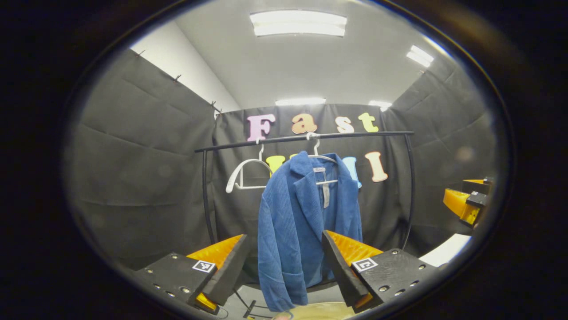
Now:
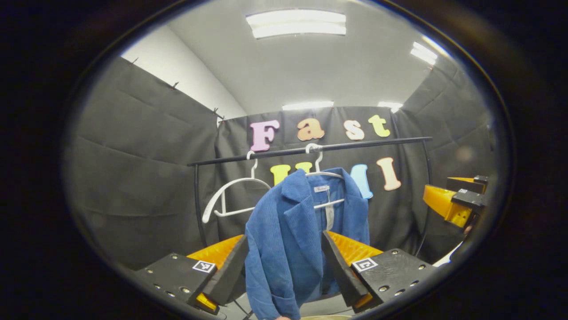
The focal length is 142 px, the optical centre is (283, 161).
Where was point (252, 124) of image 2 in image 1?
[249, 117]
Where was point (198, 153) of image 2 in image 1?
[196, 143]
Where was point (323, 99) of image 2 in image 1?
[316, 96]
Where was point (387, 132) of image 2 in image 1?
[375, 129]
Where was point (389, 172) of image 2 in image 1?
[376, 165]
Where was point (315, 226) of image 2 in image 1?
[317, 197]
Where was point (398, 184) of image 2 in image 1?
[385, 176]
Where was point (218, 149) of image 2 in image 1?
[216, 140]
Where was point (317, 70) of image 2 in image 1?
[313, 68]
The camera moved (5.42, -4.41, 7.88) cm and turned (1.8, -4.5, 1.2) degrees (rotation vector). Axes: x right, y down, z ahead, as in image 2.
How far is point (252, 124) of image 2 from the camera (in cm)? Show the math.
In image 1: (249, 117)
Lens distortion: too large to triangulate
Depth ≈ 134.8 cm
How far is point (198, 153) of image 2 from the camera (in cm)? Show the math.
In image 1: (196, 143)
Lens distortion: too large to triangulate
Depth ≈ 106.0 cm
